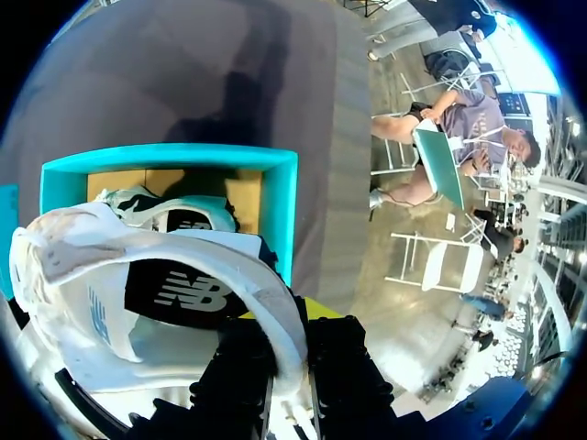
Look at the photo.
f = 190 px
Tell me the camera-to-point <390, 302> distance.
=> The depth is 67.0 in.
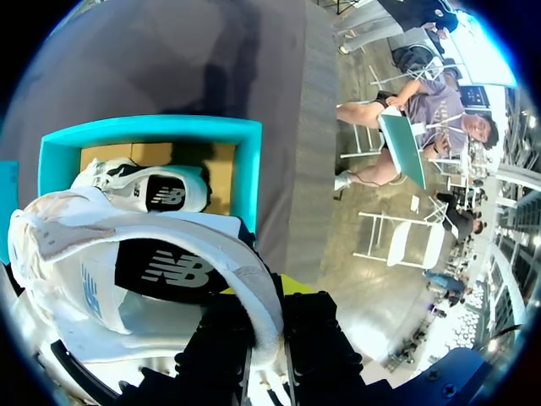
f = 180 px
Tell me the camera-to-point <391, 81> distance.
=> The depth is 59.8 in.
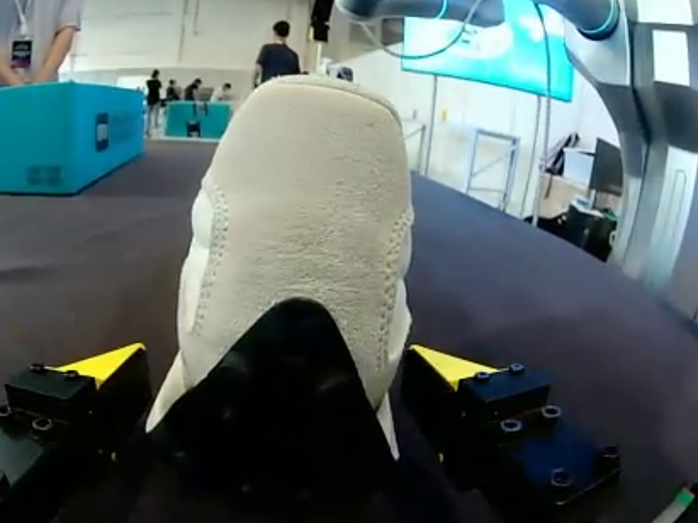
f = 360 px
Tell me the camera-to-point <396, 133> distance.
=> The depth is 3.0 in.
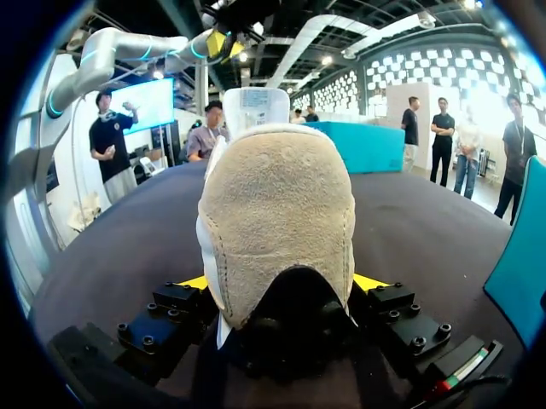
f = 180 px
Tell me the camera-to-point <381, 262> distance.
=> The depth is 6.1 in.
